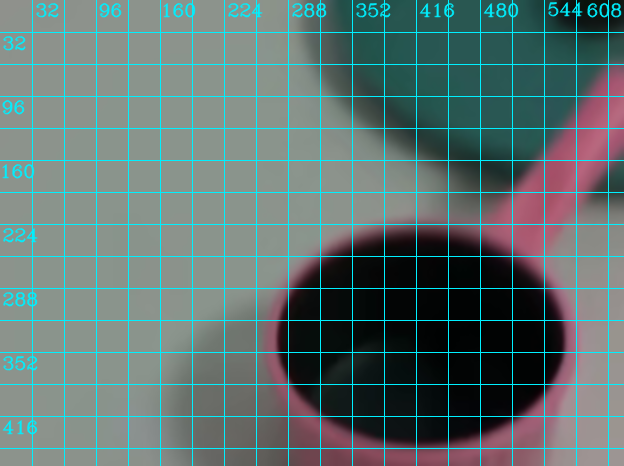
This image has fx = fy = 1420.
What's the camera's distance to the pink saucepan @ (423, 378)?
46.5 centimeters
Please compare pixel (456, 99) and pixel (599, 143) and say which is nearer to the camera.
Pixel (599, 143)
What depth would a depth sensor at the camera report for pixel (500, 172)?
54.2 centimeters
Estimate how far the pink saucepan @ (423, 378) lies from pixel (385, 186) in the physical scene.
10.2 centimeters
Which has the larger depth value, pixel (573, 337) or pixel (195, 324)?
Pixel (195, 324)
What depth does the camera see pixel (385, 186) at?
54.3 centimeters
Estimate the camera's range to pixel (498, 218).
47.3 centimeters
